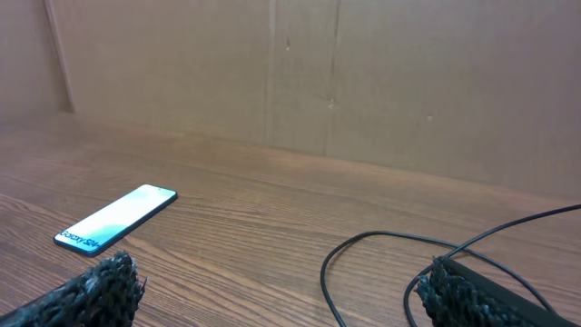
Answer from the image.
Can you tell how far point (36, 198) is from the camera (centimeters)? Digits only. 47.8
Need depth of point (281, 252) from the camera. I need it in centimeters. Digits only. 37.7
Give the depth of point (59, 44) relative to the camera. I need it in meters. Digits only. 0.830
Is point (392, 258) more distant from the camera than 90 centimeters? No
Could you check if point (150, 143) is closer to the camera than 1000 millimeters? Yes
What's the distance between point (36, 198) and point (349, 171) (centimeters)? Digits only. 54.8
